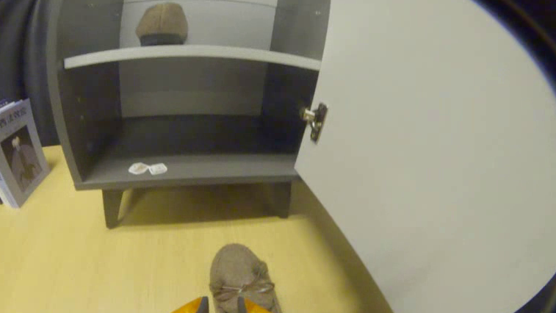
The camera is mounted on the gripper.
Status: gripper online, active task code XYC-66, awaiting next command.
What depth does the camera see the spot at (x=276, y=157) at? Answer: It's 430 mm away.
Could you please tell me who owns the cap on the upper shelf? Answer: I'm afraid the photo can't show who owns the cap.
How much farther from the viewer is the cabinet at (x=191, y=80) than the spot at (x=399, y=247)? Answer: The cabinet at (x=191, y=80) sits 337 mm further back.
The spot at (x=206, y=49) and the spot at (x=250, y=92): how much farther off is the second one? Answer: The spot at (x=250, y=92) is farther by 353 mm.
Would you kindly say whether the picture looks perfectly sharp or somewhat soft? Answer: The picture looks somewhat soft, with fine details a little blurred.
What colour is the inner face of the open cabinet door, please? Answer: The inner face of the open door is white.
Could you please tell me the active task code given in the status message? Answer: The active task code is XYC-66.
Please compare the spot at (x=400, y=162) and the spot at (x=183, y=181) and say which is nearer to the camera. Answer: The spot at (x=400, y=162) is nearer.
